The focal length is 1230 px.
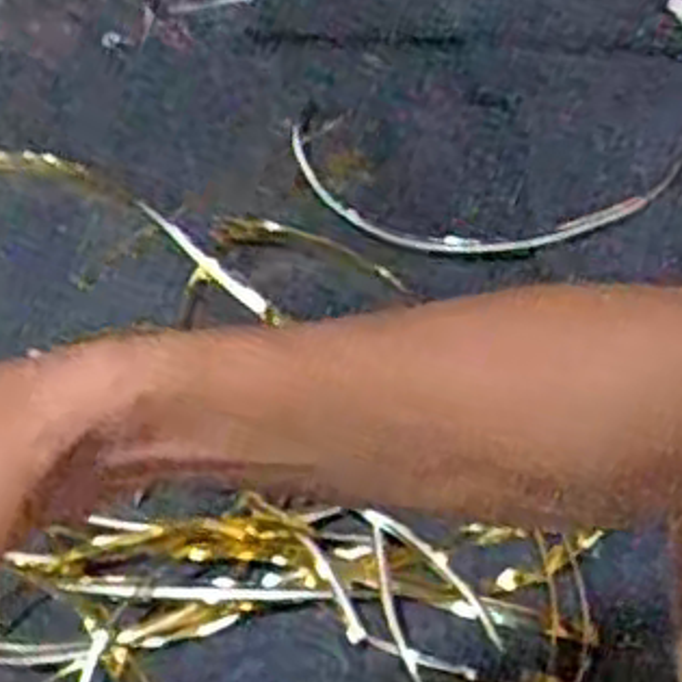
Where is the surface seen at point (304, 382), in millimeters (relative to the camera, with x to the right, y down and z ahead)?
(-10, 12, 358)

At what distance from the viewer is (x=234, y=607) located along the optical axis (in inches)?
32.16

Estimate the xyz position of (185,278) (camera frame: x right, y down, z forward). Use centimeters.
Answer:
(-12.5, -4.9, 100.2)

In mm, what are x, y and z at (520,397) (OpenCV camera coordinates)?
(56, 18, 376)

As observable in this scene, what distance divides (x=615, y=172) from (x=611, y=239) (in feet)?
0.27

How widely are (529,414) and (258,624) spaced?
48.2cm

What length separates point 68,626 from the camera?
0.82m

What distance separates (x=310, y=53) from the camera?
1.16 meters

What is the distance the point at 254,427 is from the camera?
358 mm

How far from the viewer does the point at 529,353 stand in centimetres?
37.7

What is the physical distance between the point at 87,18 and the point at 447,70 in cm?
39.8

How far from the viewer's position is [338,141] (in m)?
1.10

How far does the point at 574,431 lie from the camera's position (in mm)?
379

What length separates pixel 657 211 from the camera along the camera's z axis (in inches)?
39.20

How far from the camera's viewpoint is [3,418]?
0.33m

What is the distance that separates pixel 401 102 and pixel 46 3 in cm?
39.9
